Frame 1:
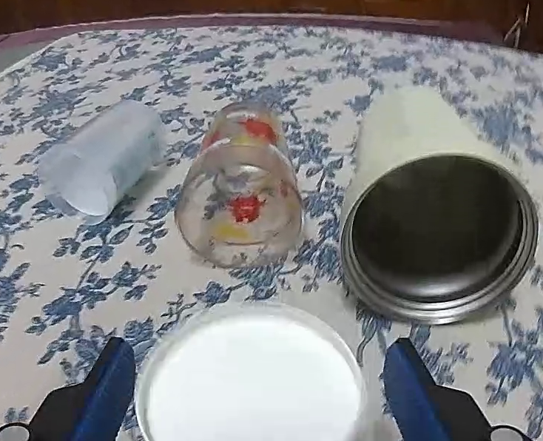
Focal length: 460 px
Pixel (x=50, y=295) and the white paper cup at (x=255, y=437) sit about 193 millimetres from each other.
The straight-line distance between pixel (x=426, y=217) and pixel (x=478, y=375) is 84 millimetres.
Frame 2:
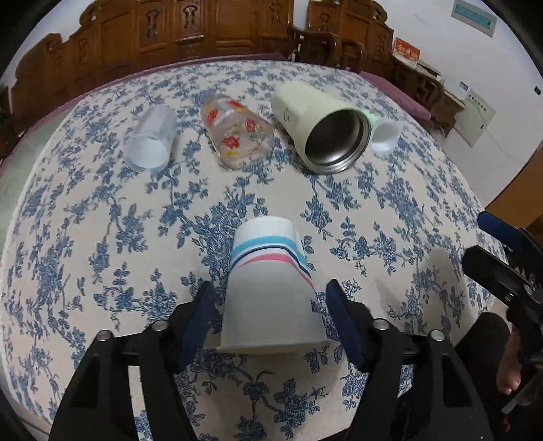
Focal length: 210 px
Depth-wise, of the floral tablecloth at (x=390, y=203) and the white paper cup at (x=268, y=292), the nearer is the white paper cup.
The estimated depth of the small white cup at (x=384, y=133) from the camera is 269 millimetres.
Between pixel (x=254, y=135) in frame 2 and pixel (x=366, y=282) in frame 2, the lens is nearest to pixel (x=366, y=282) in frame 2.
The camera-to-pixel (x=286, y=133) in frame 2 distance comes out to 282 millimetres.
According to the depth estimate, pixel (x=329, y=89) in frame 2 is 422 millimetres from the camera.
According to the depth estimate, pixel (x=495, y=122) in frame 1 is 393 millimetres from the camera.
